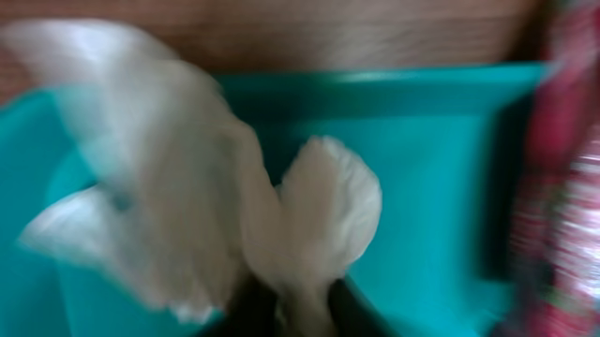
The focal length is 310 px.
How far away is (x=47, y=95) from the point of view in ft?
0.276

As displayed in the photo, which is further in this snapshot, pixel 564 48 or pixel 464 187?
pixel 464 187

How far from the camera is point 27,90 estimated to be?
0.098 m

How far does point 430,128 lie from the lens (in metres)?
0.104

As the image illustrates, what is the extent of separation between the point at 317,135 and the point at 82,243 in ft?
0.286

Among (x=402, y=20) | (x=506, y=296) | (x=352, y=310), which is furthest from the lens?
(x=506, y=296)

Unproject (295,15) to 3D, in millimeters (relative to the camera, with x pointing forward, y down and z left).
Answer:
(97, -49, 2)

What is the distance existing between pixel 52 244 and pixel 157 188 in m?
0.046

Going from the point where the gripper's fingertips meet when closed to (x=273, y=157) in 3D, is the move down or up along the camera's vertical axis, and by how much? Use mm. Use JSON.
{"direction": "up", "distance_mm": 38}

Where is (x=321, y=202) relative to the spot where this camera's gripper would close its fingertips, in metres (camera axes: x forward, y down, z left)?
(0.002, -0.023, -0.007)

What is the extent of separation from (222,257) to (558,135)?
0.099m

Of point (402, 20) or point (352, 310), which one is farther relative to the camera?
point (402, 20)

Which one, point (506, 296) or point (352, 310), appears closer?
point (352, 310)

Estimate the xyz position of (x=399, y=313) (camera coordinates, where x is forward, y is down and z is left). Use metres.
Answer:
(0.120, 0.057, -0.039)

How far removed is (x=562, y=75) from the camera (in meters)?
0.076

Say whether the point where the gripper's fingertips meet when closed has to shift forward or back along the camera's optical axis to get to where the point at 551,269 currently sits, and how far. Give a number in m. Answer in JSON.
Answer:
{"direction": "back", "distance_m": 0.019}

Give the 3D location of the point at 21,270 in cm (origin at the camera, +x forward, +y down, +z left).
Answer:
(10.1, 3.4, 9.4)

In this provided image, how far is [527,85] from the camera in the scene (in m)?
0.088

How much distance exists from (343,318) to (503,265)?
87mm

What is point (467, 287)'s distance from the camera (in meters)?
0.119

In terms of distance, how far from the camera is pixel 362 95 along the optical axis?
90 millimetres

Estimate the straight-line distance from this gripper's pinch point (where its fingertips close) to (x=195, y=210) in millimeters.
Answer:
39

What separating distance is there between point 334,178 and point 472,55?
63 mm

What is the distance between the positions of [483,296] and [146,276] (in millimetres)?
127

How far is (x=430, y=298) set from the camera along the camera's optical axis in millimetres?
119

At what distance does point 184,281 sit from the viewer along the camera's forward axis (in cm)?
9.9

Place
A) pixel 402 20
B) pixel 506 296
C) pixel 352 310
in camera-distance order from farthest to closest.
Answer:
pixel 506 296, pixel 402 20, pixel 352 310
